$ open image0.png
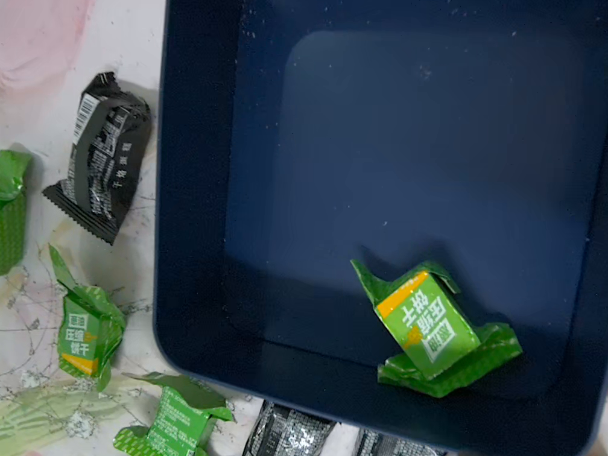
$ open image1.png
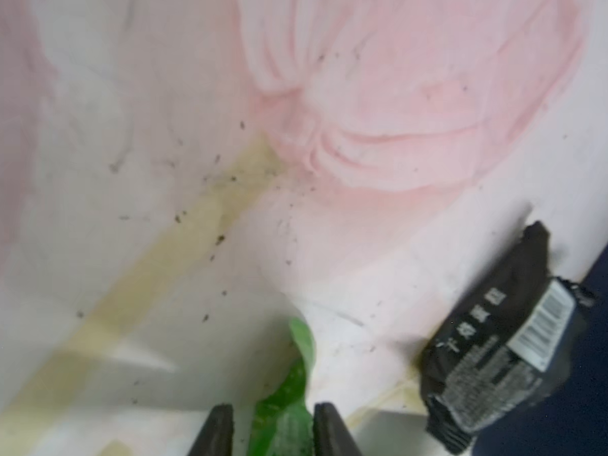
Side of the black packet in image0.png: left.
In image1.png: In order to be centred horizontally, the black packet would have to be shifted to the left.
